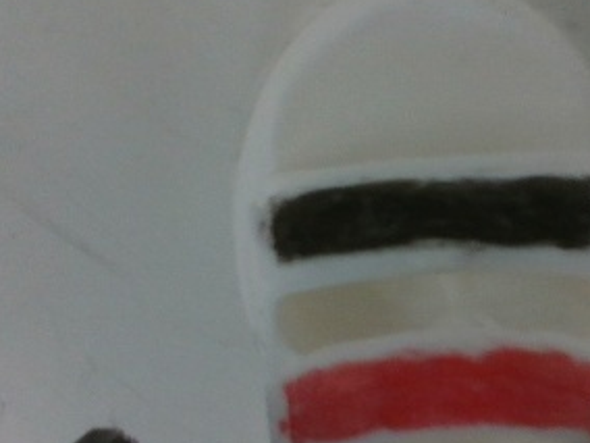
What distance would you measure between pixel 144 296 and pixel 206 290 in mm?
11

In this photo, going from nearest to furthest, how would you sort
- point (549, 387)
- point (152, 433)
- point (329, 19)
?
point (549, 387)
point (329, 19)
point (152, 433)

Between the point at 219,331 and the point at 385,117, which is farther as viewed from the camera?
the point at 219,331

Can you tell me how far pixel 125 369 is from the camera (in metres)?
0.172

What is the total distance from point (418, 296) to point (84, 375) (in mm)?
81

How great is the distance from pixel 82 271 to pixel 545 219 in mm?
88

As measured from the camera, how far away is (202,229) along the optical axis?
0.164 metres

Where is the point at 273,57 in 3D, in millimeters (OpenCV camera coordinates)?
(-4, -27, 155)

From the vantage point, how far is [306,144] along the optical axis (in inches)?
4.79

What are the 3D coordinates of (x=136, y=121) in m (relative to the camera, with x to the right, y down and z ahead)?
(-0.027, -0.017, 0.161)

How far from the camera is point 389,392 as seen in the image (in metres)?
0.113

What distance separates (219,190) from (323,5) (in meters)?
0.035

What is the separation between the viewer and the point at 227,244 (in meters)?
0.163

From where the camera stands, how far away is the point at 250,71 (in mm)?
156

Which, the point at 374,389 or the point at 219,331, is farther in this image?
the point at 219,331

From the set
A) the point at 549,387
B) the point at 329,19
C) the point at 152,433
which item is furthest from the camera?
the point at 152,433

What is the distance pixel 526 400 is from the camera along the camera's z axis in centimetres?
11.2

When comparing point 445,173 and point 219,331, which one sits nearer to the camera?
point 445,173

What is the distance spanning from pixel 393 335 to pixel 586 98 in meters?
0.061

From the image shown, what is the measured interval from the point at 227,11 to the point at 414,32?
41 millimetres

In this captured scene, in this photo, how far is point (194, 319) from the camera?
0.168 metres

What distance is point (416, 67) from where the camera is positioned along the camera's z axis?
0.123 m

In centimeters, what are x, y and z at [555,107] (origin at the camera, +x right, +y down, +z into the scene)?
(3.4, -1.5, 12.2)
